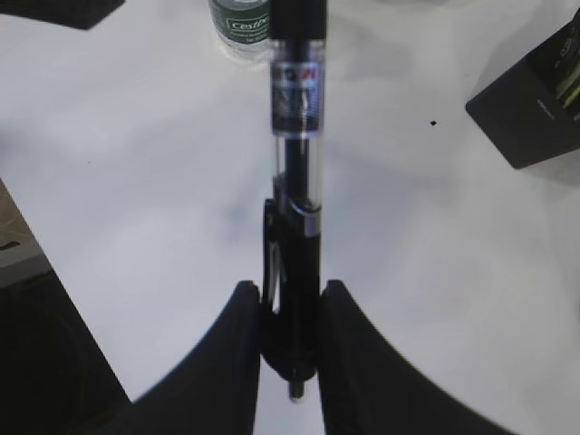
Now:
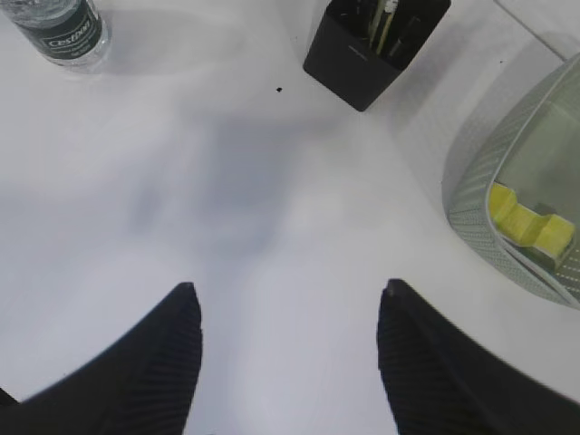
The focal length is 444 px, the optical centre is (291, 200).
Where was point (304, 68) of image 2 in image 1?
[466, 108]
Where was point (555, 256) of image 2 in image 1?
out of view
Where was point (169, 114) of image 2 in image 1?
hidden
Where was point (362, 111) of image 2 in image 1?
[520, 168]
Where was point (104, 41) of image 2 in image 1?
hidden
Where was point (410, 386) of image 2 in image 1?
on the gripper
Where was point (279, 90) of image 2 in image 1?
[433, 123]
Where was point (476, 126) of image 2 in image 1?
out of view
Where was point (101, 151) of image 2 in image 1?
[242, 138]
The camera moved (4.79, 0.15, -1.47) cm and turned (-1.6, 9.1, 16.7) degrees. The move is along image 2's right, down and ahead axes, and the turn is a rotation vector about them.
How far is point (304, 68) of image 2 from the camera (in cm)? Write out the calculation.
Match in image 1: (466, 108)
Lens distortion: small
Without the rotation = (466, 108) rotated by (1.6, -9.1, -16.7) degrees = (357, 64)
Parallax in x = 357 - 304 = 53 px
Pixels from centre = 357 - 291 = 66 px
Depth = (focal length * move right - pixels from centre * move ahead) / parallax = (444 * 4.79 - 66 * (-1.47)) / 53 = (2126.76 - (-97.02)) / 53 = 2223.78 / 53 = 42.0 cm
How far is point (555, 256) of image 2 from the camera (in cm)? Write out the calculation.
Match in image 1: out of view, so can't triangulate
Depth by eye ≈ 42.1 cm
